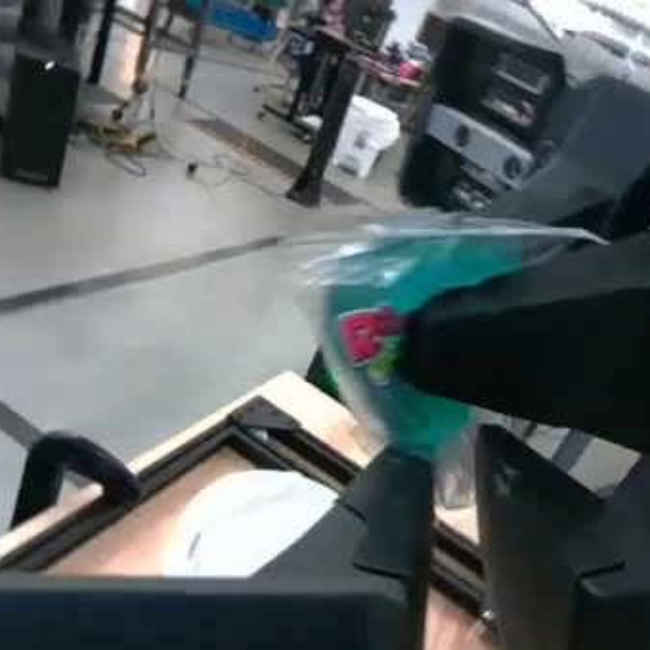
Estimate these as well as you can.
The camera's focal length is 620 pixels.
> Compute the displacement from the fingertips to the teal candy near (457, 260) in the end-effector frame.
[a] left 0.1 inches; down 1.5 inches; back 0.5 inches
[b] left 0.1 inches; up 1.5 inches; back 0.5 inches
[b]
